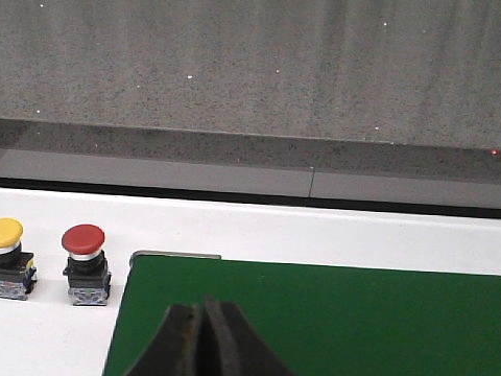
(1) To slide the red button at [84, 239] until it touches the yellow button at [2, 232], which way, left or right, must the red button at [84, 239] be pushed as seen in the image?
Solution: left
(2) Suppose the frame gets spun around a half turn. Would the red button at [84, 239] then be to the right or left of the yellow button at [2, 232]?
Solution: left
